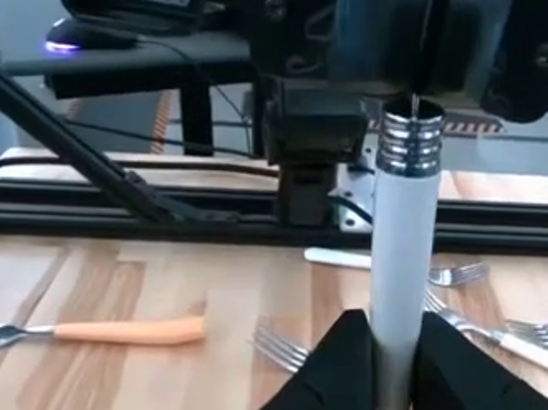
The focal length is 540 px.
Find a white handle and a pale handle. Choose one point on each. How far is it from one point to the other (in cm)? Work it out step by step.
White handle: pixel (538, 356), depth ≈ 42.6 cm
Pale handle: pixel (177, 331), depth ≈ 40.5 cm
Difference in the image plane ≈ 28.2 cm
Depth difference = 42.6 - 40.5 = 2.1 cm
Straight-line distance = sqrt(difference in the image plane^2 + depth difference^2) = sqrt(28.2^2 + 2.1^2) = 28.3 cm
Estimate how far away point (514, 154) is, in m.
2.76
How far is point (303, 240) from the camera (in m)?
0.52
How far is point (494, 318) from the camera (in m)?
0.46
